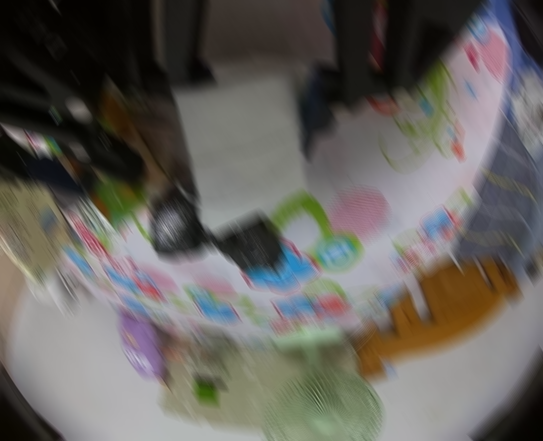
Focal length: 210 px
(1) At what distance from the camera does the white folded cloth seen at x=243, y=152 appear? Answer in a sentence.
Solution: The camera depth at the white folded cloth seen at x=243, y=152 is 0.083 meters.
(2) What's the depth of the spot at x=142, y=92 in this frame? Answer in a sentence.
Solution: Looking through the camera, the spot at x=142, y=92 is about 0.064 meters away.
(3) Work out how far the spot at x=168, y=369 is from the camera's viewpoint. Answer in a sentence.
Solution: The estimated depth of the spot at x=168, y=369 from the camera is 0.427 meters.
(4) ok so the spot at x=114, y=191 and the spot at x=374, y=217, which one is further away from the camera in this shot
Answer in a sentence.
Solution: Given the spot at x=114, y=191 and the spot at x=374, y=217, the farther one from the lens is the spot at x=374, y=217.
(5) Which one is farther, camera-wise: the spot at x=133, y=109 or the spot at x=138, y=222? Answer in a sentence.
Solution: Between the spot at x=138, y=222 and the spot at x=133, y=109, the one that lies farther from the camera is the spot at x=138, y=222.
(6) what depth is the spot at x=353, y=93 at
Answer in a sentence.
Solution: The camera is separated from the spot at x=353, y=93 by 0.065 meters.
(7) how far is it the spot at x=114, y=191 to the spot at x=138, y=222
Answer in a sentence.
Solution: The spot at x=114, y=191 and the spot at x=138, y=222 sit about 0.096 meters from each other.
